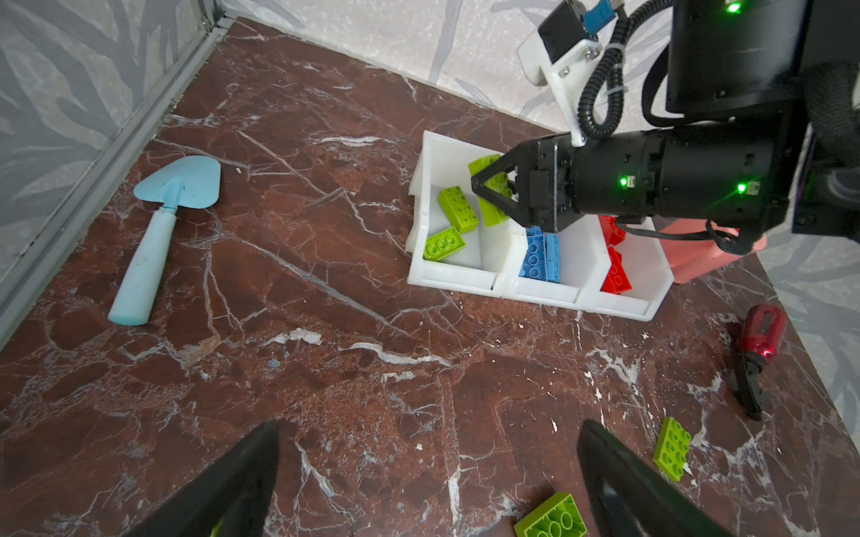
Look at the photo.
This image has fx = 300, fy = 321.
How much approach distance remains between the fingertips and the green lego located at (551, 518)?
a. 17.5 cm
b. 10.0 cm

b

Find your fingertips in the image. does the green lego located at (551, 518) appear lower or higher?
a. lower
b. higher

a

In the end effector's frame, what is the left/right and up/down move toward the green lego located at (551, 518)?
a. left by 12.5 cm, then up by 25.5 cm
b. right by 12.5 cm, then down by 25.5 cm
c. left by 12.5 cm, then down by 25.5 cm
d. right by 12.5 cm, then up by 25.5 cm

b

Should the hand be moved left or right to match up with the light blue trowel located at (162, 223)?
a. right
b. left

b

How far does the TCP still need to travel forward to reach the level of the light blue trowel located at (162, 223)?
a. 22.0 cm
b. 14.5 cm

a

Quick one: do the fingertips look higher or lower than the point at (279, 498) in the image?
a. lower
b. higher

b

